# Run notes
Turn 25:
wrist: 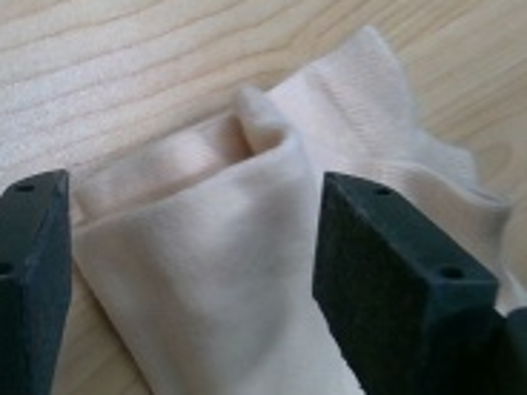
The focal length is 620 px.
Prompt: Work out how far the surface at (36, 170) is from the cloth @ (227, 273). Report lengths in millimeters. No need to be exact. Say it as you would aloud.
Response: Fifty-two millimetres

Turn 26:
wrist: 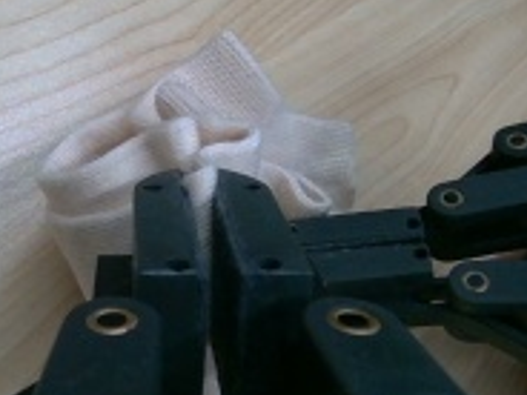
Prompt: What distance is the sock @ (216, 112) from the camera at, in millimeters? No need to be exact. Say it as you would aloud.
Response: One hundred fifty-two millimetres

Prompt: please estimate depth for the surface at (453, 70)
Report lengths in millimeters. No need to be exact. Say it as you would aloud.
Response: Two hundred eighty-two millimetres

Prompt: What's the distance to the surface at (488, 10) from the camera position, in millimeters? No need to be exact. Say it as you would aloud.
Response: Three hundred twenty-seven millimetres

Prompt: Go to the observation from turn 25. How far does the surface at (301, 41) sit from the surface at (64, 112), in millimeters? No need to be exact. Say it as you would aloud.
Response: Eighty-six millimetres

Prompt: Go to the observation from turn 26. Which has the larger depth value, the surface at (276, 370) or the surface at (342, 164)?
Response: The surface at (342, 164)

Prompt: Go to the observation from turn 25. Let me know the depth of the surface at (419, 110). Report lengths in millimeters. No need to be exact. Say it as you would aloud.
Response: Two hundred fifteen millimetres

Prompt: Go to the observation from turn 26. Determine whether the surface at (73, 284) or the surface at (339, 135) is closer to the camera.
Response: The surface at (73, 284)

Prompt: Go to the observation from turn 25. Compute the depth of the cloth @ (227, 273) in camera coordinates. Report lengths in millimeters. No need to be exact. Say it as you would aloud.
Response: One hundred thirteen millimetres

